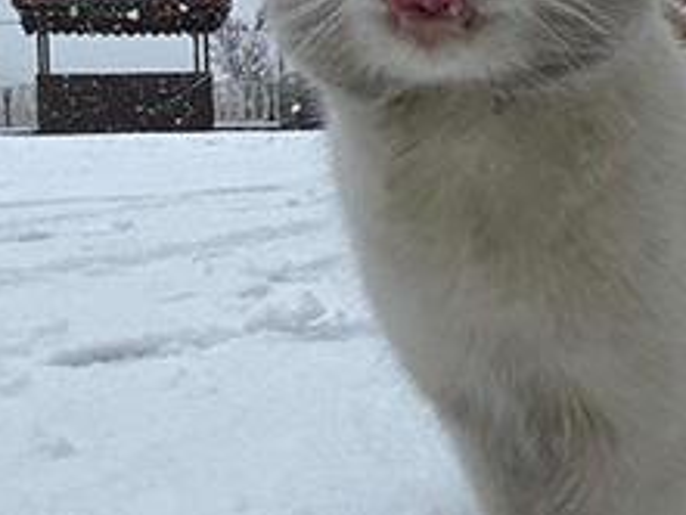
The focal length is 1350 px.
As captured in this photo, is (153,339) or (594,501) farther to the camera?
(153,339)

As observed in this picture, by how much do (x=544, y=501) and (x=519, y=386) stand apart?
259 millimetres

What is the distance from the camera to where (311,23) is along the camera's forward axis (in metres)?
1.89

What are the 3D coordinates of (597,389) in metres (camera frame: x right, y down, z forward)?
(0.33, 0.17, 1.76)

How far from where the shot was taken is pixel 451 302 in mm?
1813

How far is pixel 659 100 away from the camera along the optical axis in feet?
6.12

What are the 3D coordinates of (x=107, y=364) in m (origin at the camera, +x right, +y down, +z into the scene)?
(-0.63, 0.29, 3.70)

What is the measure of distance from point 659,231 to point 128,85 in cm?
2238

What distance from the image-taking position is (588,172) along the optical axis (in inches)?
69.2

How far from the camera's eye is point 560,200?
1.75m

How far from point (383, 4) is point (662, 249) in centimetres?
49

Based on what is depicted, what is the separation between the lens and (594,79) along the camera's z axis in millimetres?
1802

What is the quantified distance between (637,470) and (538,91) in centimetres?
52

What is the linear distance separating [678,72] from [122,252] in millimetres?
4147

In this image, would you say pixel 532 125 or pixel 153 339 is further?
pixel 153 339

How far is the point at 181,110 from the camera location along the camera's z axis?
77.8ft

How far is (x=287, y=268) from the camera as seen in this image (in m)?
5.31

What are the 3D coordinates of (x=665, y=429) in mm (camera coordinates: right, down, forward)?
(427, 227, 1776)

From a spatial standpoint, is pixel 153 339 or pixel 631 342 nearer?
pixel 631 342

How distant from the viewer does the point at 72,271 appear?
17.6 ft

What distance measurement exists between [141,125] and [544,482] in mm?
22079
